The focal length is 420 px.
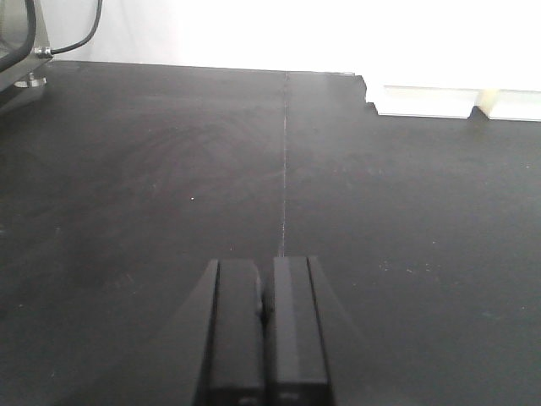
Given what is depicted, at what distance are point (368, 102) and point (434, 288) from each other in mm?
391

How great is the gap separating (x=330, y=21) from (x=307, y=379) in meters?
0.75

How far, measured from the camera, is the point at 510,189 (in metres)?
0.45

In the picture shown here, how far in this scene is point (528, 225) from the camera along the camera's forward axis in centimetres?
39.1

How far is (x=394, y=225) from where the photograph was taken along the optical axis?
38.5 cm

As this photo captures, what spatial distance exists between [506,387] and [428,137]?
0.36 metres

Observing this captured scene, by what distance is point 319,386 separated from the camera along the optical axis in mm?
68

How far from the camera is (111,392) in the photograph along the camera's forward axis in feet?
0.21

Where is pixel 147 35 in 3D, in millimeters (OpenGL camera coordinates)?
(-211, 275, -771)

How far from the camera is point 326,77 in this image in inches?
29.51

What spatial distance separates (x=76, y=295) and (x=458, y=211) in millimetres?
346

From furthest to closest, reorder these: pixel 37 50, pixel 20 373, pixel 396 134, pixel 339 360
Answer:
pixel 37 50 > pixel 396 134 > pixel 20 373 > pixel 339 360

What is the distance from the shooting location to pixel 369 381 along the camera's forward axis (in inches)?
2.62

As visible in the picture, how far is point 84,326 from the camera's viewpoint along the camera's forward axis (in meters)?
0.28

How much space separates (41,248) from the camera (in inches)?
13.64

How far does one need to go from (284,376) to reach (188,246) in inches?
11.39

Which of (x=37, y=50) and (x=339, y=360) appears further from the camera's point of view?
(x=37, y=50)

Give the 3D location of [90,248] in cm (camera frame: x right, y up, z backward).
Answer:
(-14.3, -5.3, -34.8)

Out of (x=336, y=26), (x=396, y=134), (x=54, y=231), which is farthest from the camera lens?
(x=336, y=26)

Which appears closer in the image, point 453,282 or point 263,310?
point 263,310

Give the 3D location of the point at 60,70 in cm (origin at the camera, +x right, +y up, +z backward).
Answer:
(-35.9, 20.4, -74.5)

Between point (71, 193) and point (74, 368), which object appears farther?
point (71, 193)

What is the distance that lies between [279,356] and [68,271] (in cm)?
29.3
